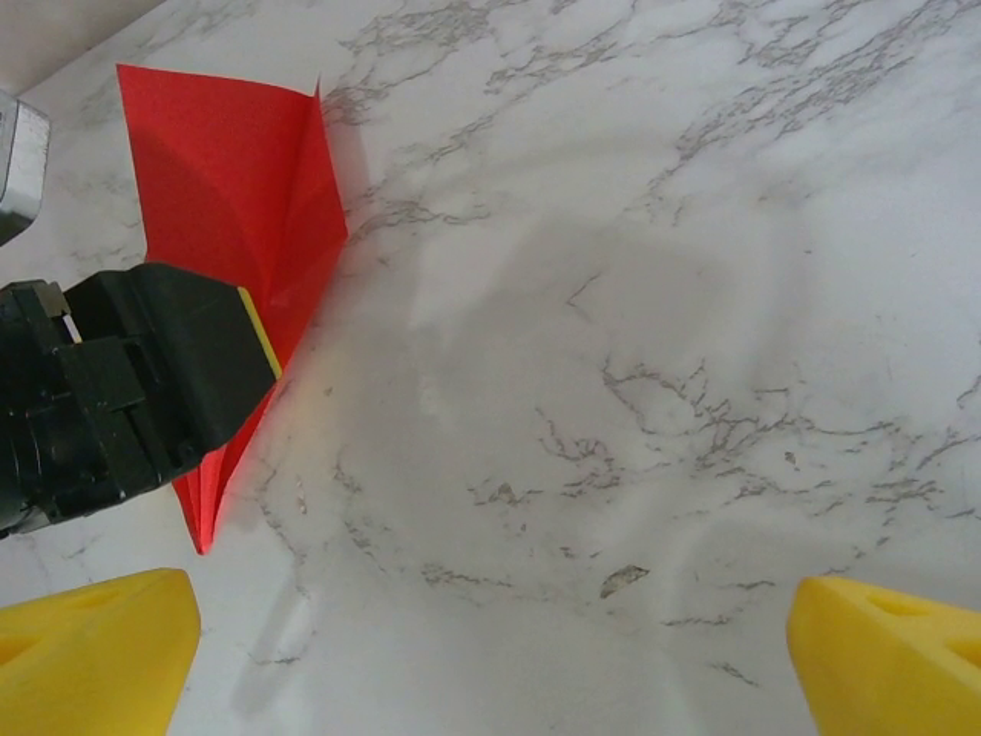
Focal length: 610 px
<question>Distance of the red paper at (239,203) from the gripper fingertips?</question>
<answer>218 millimetres away.</answer>
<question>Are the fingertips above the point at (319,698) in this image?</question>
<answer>Yes.</answer>
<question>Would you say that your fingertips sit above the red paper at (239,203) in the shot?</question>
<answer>No.</answer>
